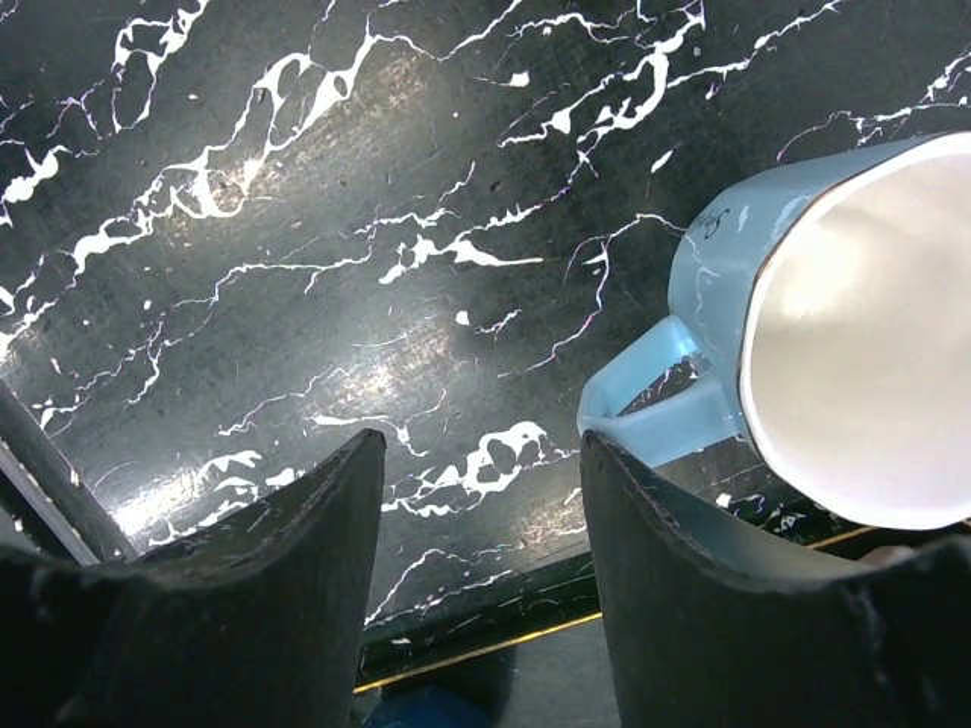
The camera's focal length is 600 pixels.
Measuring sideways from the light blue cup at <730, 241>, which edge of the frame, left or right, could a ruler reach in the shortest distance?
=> right
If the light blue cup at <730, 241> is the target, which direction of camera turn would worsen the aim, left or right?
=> left
